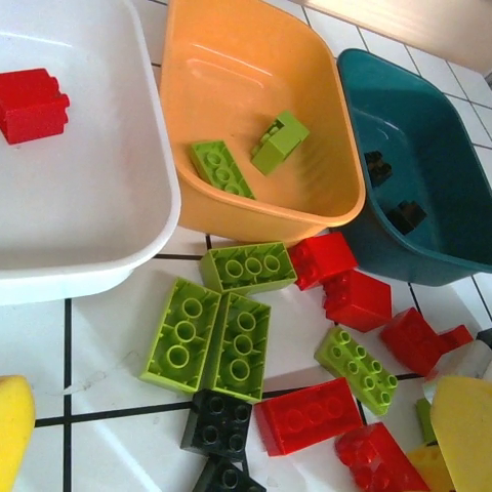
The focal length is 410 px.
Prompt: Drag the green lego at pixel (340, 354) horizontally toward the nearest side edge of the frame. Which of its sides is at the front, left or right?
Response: Right.

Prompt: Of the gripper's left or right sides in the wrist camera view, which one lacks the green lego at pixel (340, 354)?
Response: Left.

